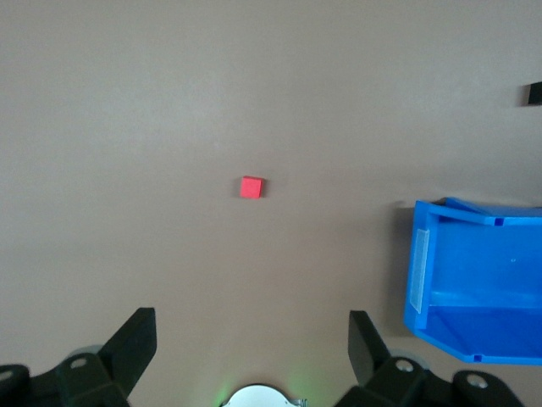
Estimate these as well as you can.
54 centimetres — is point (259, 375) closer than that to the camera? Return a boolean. False
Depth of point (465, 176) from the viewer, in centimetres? 60.9 centimetres
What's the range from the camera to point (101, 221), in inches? 26.2 inches
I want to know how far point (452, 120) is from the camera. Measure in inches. 23.3 inches
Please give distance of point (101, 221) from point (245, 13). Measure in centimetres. 48.7 centimetres
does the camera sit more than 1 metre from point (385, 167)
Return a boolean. False
